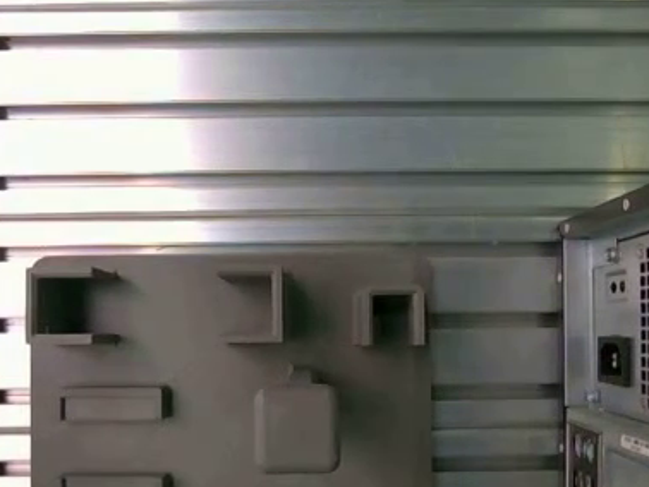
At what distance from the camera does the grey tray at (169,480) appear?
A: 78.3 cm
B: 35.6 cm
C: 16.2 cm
B
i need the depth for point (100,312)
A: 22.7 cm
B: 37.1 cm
B
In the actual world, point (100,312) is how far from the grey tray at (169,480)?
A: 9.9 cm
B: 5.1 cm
A
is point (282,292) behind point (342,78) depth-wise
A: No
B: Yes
A
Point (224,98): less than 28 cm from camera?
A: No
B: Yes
A
